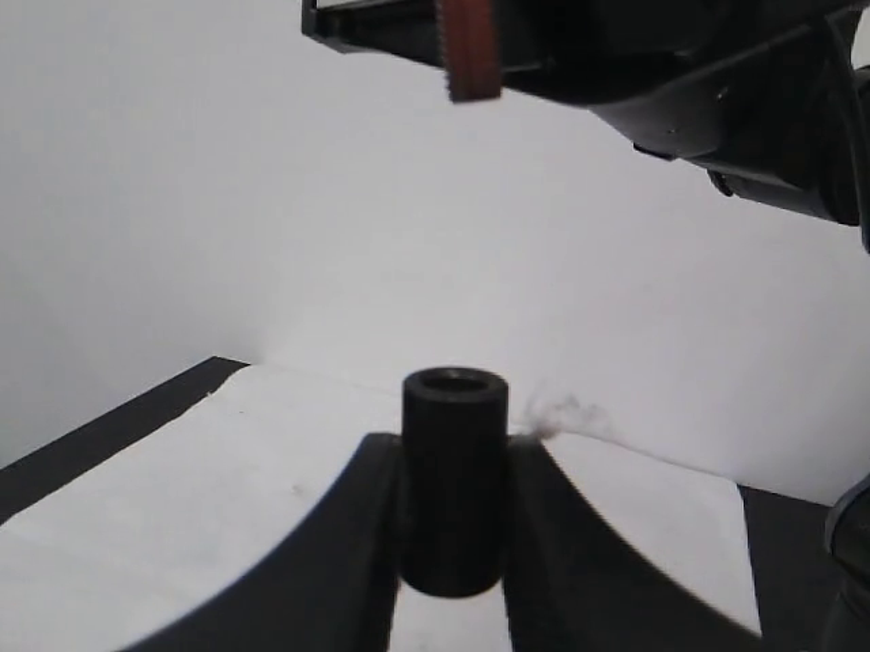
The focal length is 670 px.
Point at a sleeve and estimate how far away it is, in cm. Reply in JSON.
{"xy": [457, 406], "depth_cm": 10.2}
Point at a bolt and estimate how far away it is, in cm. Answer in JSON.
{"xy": [471, 52], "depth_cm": 9.8}
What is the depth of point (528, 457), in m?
0.107
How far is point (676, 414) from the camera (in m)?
0.677
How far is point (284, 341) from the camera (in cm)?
80.0
